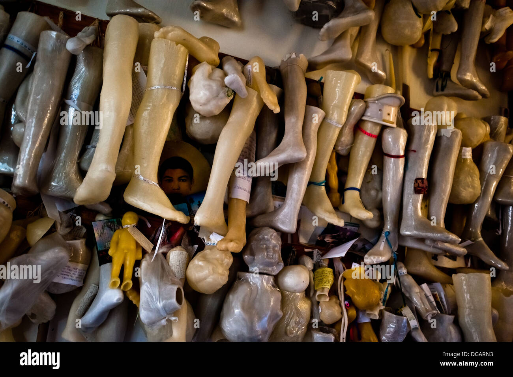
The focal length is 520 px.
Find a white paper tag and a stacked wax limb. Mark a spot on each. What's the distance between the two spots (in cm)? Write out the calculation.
White paper tag: at (243, 170), depth ~ 114.9 cm
Stacked wax limb: at (112, 108), depth ~ 99.8 cm
Difference in the image plane ~ 27.4 cm
Depth difference = 114.9 - 99.8 = 15.1 cm
Straight-line distance = sqrt(difference in the image plane**2 + depth difference**2) = sqrt(27.4**2 + 15.1**2) = 31.3 cm
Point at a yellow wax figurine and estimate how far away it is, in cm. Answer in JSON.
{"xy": [124, 252], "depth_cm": 101.6}
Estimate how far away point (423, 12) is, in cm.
150.1
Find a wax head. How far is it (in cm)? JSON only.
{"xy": [263, 251], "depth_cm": 110.6}
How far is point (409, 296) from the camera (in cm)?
131.4
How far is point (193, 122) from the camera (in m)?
1.12
